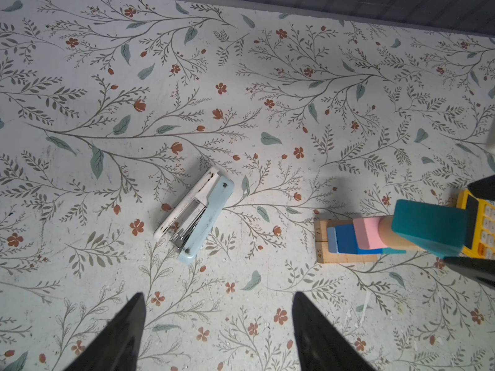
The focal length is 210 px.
> Is the stapler seen at (192, 218) sitting left or right of the fingertips? Reply in plain English.
Confirmed: left.
> Relative to the gripper, how far over to the left or right is the teal block seen at (433, 226), in cm? Reply in plain English.
Roughly 17.1 centimetres right.
> Would you say the tan cylinder seen at (394, 241) is less than 40 centimetres from the gripper's fingertips?
yep
> How far must you still advance to be level with the teal block seen at (433, 226), in cm? Reply in plain English.
About 7.0 centimetres along the axis.
> Would a 25 centimetres advance of the TCP along its approach vector fall short of the stapler seen at (192, 218)?
nope
